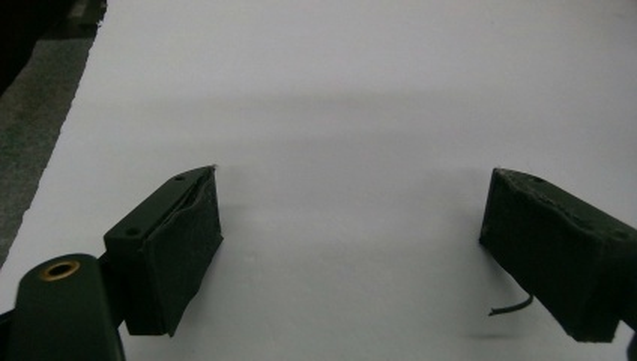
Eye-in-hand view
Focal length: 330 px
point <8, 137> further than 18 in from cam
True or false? true
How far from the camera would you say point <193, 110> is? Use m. 0.120 m
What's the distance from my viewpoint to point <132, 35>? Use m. 0.151 m
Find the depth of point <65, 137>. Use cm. 11.6 cm
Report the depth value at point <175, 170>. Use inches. 4.2 in
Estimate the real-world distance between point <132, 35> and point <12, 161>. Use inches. 33.7 in
